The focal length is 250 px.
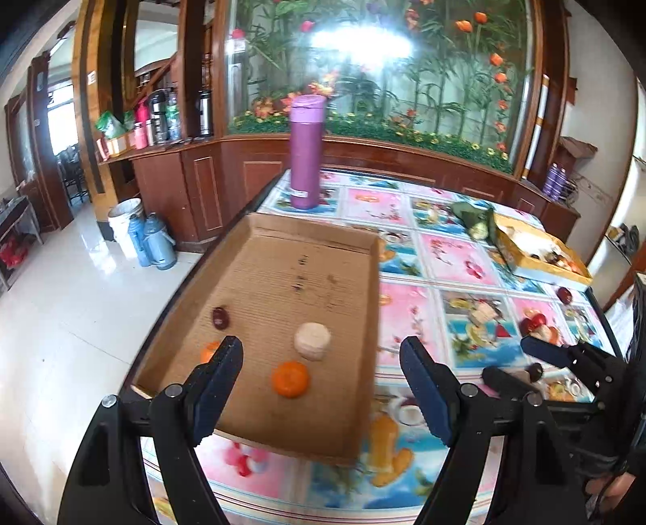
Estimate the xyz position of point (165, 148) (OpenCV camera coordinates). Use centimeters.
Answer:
(-89.5, -70.8, 108.7)

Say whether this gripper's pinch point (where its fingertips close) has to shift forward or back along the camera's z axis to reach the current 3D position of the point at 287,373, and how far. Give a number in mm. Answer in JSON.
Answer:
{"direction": "forward", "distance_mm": 70}

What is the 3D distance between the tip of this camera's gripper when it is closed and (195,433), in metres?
0.084

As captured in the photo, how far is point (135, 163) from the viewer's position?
1.111 meters

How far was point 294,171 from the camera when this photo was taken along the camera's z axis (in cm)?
44.4

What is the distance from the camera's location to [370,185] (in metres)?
0.570

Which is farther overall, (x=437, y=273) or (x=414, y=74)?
(x=414, y=74)

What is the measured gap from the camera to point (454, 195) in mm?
569

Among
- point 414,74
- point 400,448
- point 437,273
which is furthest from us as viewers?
point 414,74

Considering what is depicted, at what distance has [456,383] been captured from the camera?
0.246 ft

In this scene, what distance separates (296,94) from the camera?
3.456 ft

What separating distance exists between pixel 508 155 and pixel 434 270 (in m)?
1.384

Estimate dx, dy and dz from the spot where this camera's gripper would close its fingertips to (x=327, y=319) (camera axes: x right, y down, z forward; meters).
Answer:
(0.007, 0.019, 0.149)

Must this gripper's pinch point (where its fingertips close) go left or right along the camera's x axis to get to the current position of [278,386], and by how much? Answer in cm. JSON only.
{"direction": "left", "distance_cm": 3.7}

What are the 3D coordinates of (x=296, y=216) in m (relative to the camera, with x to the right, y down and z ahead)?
(-0.048, -0.105, 0.462)

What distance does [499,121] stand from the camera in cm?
98.9

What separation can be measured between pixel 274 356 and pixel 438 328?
199 millimetres

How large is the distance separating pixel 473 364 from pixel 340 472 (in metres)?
0.192

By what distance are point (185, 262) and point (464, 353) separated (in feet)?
5.338

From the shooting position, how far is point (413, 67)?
35.51 inches

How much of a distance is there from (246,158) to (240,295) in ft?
3.968

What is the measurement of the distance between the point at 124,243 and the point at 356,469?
190.8 cm

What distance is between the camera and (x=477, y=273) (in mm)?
364

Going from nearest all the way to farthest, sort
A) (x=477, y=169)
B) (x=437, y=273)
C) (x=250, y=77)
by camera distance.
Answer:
(x=437, y=273) → (x=250, y=77) → (x=477, y=169)

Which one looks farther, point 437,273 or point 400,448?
point 437,273

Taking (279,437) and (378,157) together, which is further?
(378,157)

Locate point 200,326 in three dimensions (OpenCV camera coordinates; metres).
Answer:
(-0.141, 0.063, 0.258)
